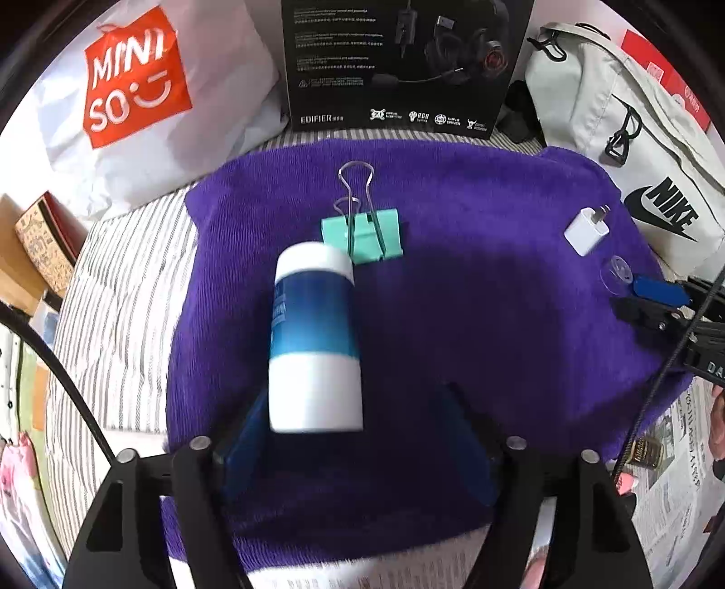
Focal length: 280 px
Prompt: Relative to the green binder clip, is the blue-and-white tube closer to or farther from the camera?
Response: closer

Prompt: If the robot picked up the green binder clip and carried it over to the blue-and-white tube, would it move up or down in the image?
Response: down

Prompt: Is the blue-and-white tube too wide relative to a 0.01 m gripper opening?
Response: Yes.

